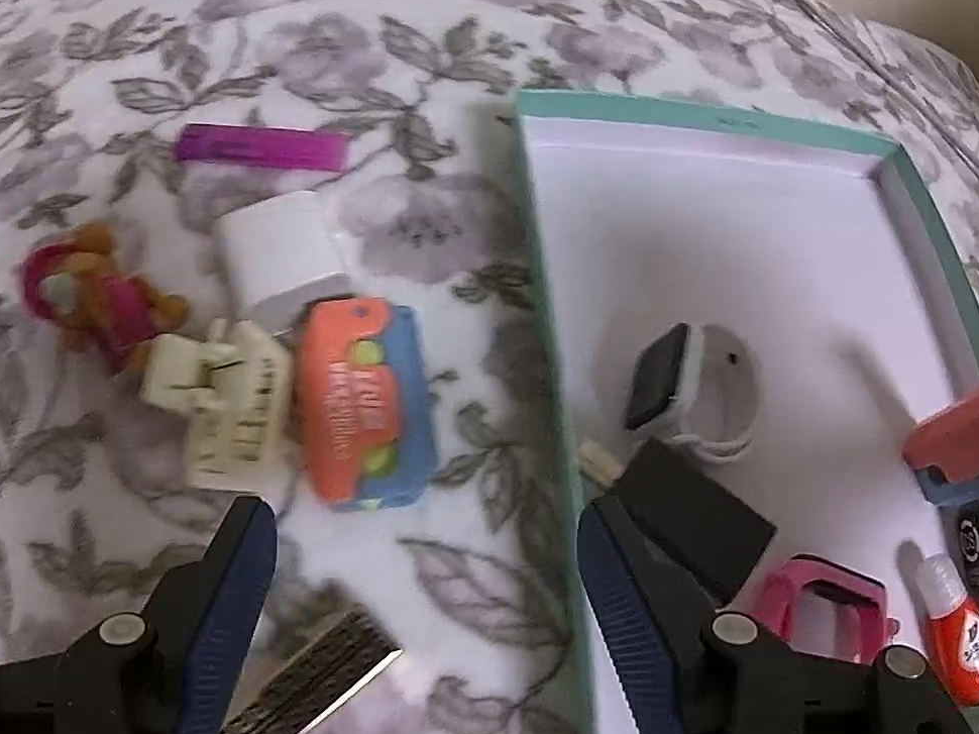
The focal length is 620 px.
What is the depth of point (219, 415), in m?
0.17
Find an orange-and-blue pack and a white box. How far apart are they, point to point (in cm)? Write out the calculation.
Orange-and-blue pack: at (360, 410), depth ~ 19.3 cm
White box: at (280, 253), depth ~ 21.2 cm
Offset in the image plane ~ 6.1 cm
Depth offset = 21.2 - 19.3 = 1.9 cm
Straight-line distance = sqrt(offset in the image plane**2 + depth offset**2) = sqrt(6.1**2 + 1.9**2) = 6.4 cm
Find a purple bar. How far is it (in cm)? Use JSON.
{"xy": [264, 149], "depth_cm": 25.5}
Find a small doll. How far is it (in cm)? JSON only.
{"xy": [93, 289], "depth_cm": 19.4}
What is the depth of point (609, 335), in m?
0.23
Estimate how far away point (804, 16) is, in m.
0.35
